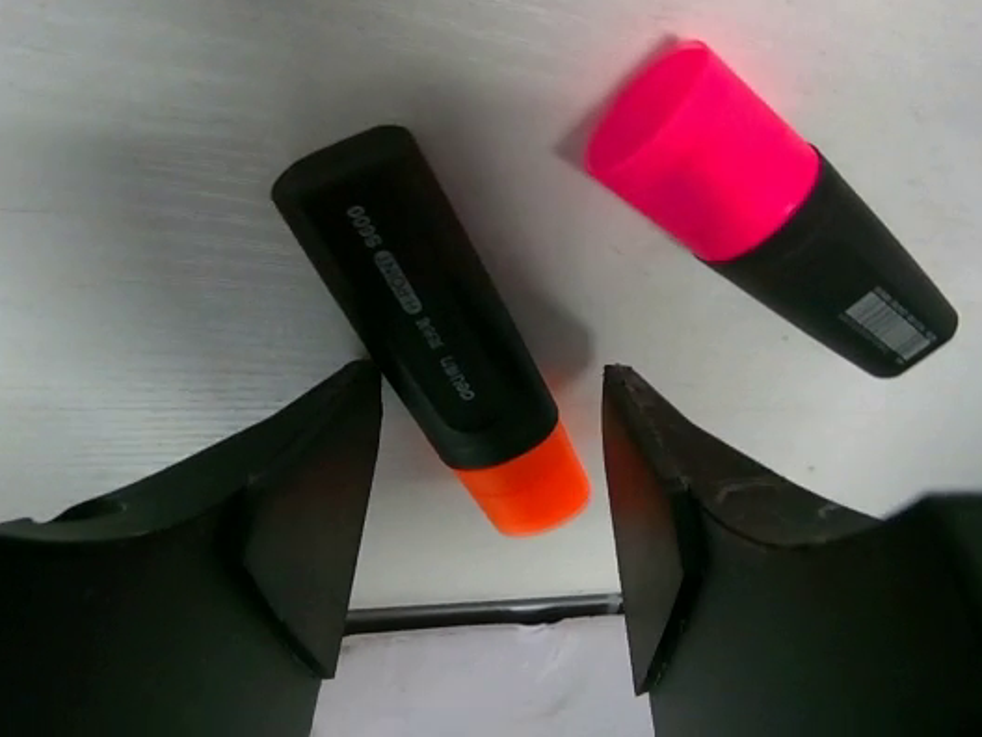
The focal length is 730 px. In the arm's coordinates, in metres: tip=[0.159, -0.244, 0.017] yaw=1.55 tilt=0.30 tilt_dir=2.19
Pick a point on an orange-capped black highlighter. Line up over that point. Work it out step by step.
Orange-capped black highlighter: pixel (423, 319)
Going straight down, the gripper lands at: (487, 379)
Offset right in the picture ~ -0.012 m
Offset up in the picture ~ 0.023 m
Picture right, in the arm's axes = (cos(yaw), sin(yaw)) = (cos(1.55), sin(1.55)) = (0.021, 1.000)
Picture up, in the arm's axes = (-sin(yaw), cos(yaw)) = (-1.000, 0.021)
Move = offset right * picture right + offset up * picture up = -0.012 * (0.021, 1.000) + 0.023 * (-1.000, 0.021) = (-0.023, -0.012) m
New position = tip + move = (0.159, -0.244) + (-0.023, -0.012) = (0.136, -0.256) m
Length of the move = sqrt((-0.023)**2 + (-0.012)**2) = 0.026 m
Lined up before the move (within 0.02 m)? 0.026 >= 0.02, so no
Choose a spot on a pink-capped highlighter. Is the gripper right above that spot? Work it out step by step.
Pink-capped highlighter: pixel (750, 209)
Going straight down, the gripper lands at: (487, 379)
Offset right in the picture ~ 0.042 m
Offset up in the picture ~ 0.042 m
Picture right, in the arm's axes = (cos(yaw), sin(yaw)) = (cos(1.55), sin(1.55)) = (0.021, 1.000)
Picture up, in the arm's axes = (-sin(yaw), cos(yaw)) = (-1.000, 0.021)
Move = offset right * picture right + offset up * picture up = 0.042 * (0.021, 1.000) + 0.042 * (-1.000, 0.021) = (-0.041, 0.043) m
New position = tip + move = (0.159, -0.244) + (-0.041, 0.043) = (0.118, -0.201) m
Length of the move = sqrt((-0.041)**2 + 0.043**2) = 0.059 m
Lined up (within 0.02 m)? 0.059 >= 0.02, so no
